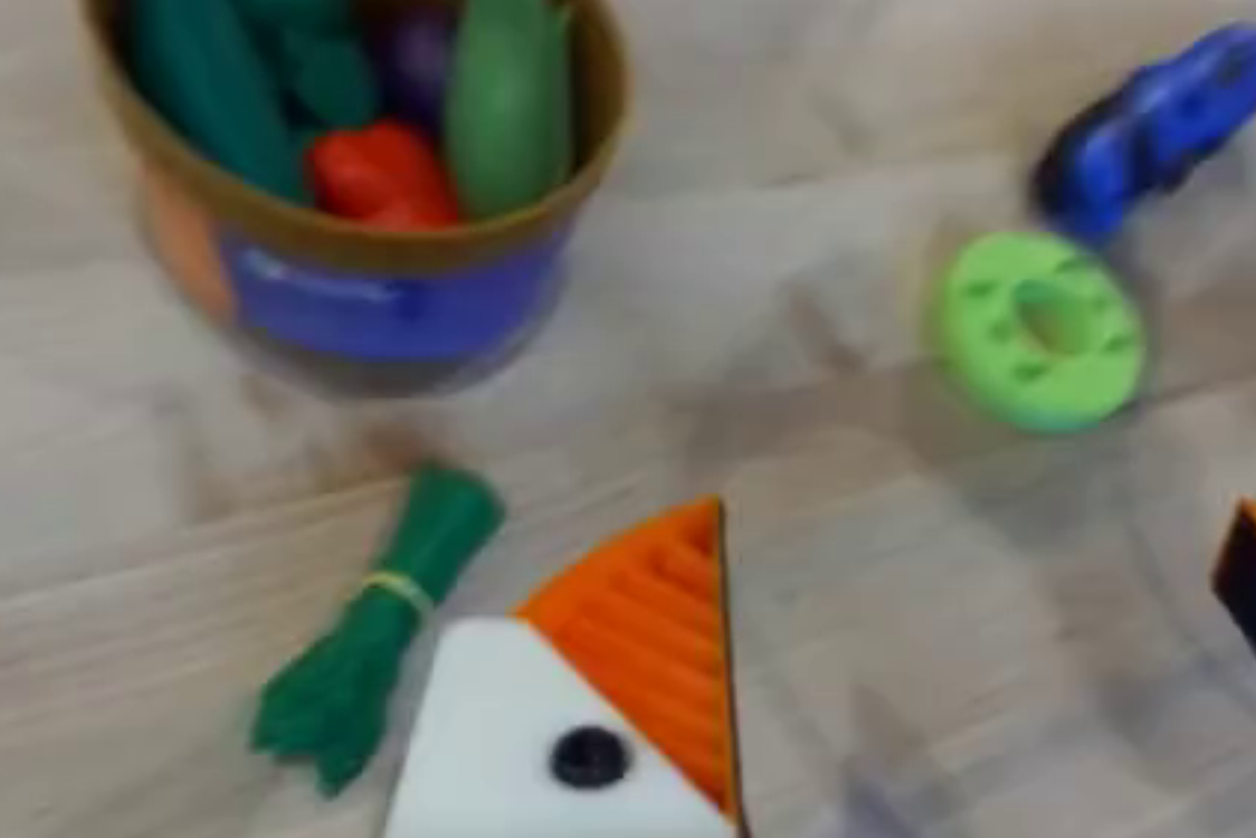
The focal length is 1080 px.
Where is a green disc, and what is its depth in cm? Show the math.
Pixel: (1034, 319)
Endpoints: (946, 286), (1140, 383)
Span in pixels = √((1140 - 946)² + (383 - 286)²) = 217 px
Physical span ≈ 9.0 cm
Distance = focal length · physical span / span in pixels = 1080 · 9.0 / 217 = 44.8 cm
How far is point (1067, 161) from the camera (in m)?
0.487
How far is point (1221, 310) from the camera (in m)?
0.515
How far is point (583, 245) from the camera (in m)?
0.405
